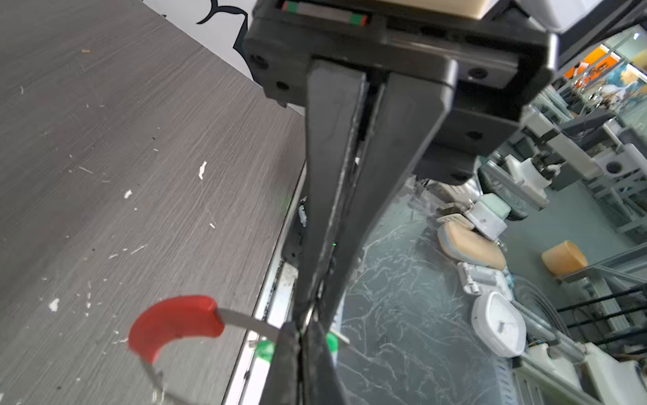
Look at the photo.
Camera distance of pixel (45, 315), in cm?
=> 28.7 cm
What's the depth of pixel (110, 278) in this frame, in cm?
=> 33.1 cm
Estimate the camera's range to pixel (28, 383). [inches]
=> 10.3 in
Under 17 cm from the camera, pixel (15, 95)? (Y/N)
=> N
